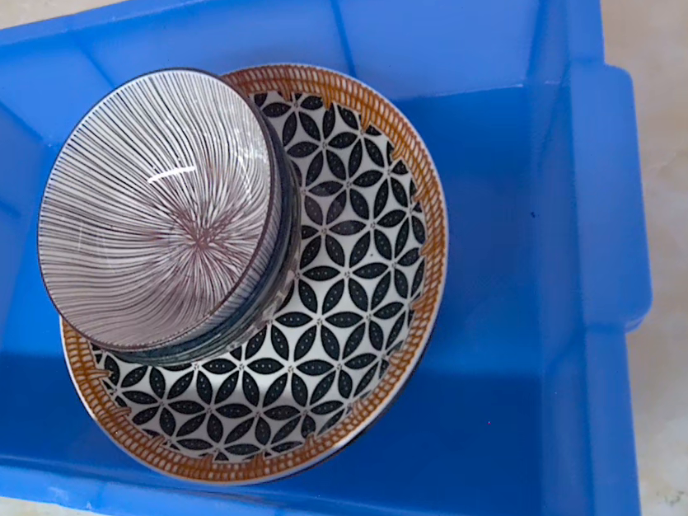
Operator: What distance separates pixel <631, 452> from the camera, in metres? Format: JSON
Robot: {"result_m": 0.175}
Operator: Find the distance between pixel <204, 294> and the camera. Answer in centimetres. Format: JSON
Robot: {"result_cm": 24.6}
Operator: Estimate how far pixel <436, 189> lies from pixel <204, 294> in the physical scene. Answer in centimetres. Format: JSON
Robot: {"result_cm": 11.1}
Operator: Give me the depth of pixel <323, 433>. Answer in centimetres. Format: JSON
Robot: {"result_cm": 23.4}
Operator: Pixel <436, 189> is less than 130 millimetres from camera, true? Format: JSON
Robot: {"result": false}
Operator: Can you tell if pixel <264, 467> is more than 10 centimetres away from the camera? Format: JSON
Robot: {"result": true}
